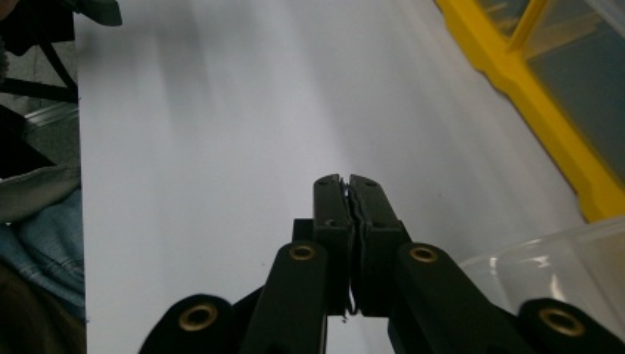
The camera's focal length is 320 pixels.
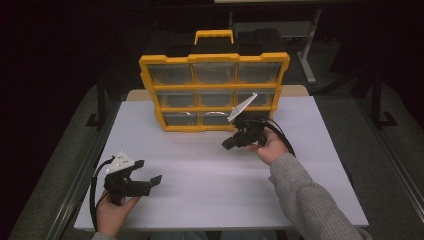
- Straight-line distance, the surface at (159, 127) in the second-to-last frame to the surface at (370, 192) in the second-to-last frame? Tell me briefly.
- approx 23.7 cm
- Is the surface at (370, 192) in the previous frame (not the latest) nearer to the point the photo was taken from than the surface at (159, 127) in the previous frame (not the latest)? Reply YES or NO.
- YES
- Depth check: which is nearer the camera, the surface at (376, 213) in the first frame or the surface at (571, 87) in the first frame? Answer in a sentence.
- The nearer one is the surface at (376, 213) in the first frame.
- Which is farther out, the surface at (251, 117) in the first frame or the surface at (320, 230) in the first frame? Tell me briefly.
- Probably the surface at (251, 117) in the first frame.
